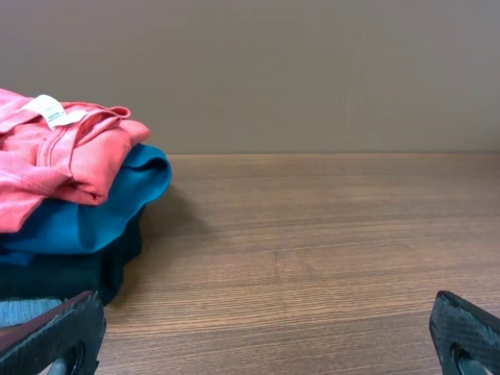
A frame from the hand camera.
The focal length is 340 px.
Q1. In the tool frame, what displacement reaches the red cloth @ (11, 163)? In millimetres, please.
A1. 202 millimetres to the left / 25 millimetres down / 172 millimetres forward.

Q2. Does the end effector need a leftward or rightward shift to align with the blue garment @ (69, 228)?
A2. Left.

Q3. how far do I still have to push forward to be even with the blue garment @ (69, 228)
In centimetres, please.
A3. Approximately 15.1 centimetres.

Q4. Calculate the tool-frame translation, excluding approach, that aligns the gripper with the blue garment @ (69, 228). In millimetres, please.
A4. 157 millimetres to the left / 72 millimetres down.

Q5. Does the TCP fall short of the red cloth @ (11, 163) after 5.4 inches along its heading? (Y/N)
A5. Y.

